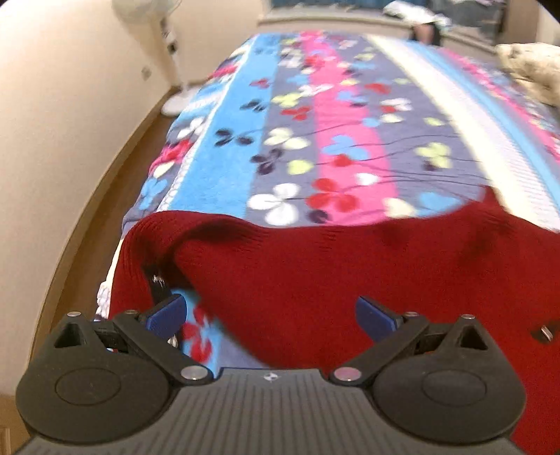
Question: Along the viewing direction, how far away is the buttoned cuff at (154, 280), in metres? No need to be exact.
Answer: 0.24 m

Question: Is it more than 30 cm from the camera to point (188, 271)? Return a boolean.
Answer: false

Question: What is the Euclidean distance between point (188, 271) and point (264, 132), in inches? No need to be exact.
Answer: 12 in

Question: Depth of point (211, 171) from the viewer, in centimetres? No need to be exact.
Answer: 39 cm

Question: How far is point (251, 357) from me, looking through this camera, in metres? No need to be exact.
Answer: 0.23 m

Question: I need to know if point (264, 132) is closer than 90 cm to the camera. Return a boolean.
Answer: true

